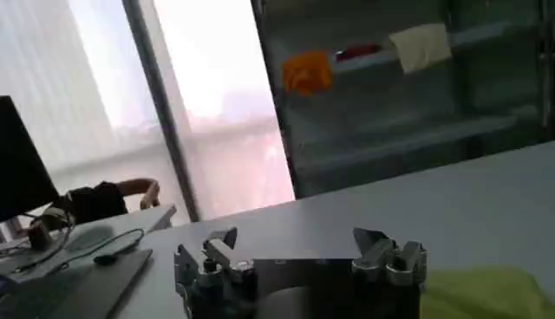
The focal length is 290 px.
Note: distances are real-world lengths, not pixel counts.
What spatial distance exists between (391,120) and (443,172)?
973 millimetres

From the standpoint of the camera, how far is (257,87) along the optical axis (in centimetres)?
164.4

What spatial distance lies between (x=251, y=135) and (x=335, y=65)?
739 millimetres

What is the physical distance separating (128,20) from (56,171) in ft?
3.515

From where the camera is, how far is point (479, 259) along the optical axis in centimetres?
31.8

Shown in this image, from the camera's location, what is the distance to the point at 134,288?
17.14 inches

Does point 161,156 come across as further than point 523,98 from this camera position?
Yes

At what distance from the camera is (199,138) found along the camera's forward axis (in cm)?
176.3

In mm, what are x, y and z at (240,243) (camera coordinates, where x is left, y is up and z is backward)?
(66, -140, -500)

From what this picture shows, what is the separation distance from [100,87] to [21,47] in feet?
1.614

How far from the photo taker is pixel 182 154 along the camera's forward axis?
1798 mm

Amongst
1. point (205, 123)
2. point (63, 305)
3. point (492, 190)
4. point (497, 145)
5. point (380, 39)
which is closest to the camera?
point (63, 305)

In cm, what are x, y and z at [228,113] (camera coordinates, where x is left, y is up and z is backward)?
(29.7, 29.6, -170.1)

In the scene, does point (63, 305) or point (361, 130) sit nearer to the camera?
point (63, 305)

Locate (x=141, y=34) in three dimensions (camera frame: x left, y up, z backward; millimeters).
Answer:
(792, 746, -1646)

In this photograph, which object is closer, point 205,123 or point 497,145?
point 497,145

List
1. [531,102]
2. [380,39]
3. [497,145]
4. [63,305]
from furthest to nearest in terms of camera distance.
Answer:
[380,39] → [497,145] → [531,102] → [63,305]

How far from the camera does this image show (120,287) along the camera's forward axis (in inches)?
16.38

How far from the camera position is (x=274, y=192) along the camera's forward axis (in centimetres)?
178.6

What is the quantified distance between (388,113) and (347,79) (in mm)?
283

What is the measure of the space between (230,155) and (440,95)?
3.979ft

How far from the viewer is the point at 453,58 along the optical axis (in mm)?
1415

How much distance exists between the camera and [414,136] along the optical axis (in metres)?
1.208
